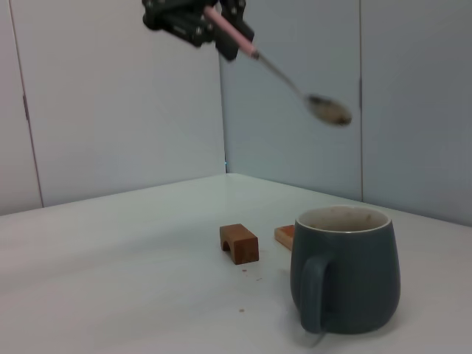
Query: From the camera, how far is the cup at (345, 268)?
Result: I'd say 34.7 centimeters.
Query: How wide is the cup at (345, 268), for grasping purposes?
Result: It measures about 8.8 centimeters.
